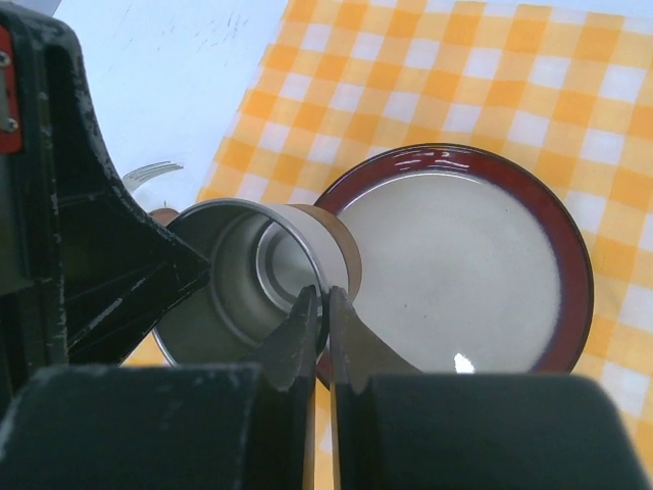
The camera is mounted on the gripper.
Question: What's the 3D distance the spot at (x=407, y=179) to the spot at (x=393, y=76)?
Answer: About 102mm apart.

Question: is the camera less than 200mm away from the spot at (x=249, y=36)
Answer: no

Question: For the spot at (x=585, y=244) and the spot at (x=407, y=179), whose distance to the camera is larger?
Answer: The spot at (x=407, y=179) is further away.

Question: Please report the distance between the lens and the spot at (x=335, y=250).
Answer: It's 184mm away.

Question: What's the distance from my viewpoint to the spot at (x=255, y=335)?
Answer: I'd estimate 199mm.

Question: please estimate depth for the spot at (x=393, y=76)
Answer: The camera is 341mm from the spot at (x=393, y=76).

